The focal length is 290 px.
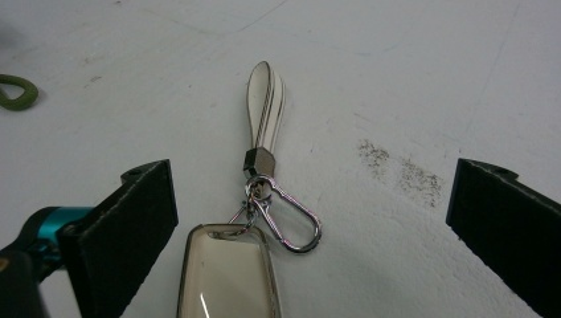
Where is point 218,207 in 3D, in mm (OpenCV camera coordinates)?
(-33, 26, 154)

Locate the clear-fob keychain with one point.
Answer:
(265, 199)

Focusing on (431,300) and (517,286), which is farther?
(431,300)

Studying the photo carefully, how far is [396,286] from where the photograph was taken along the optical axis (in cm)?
12.7

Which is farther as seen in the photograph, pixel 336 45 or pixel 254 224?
pixel 336 45

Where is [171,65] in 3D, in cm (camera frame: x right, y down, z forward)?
(-9.0, -7.7, 23.6)

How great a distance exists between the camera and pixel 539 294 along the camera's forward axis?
0.209 ft

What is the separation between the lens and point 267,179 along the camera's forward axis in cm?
14.7

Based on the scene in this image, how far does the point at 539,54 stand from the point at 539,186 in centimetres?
13.2

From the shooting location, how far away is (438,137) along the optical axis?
0.584 ft

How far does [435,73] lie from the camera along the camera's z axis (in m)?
0.21

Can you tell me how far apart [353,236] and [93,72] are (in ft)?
0.79

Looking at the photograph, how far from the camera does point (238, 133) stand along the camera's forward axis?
0.19 metres

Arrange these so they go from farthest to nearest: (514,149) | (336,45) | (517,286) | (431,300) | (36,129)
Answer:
(336,45), (36,129), (514,149), (431,300), (517,286)

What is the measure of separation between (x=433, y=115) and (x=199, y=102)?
0.16 metres

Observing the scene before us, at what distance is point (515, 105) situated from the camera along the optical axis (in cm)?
19.2

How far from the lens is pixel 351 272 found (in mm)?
131

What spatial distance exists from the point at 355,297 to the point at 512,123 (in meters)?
0.15
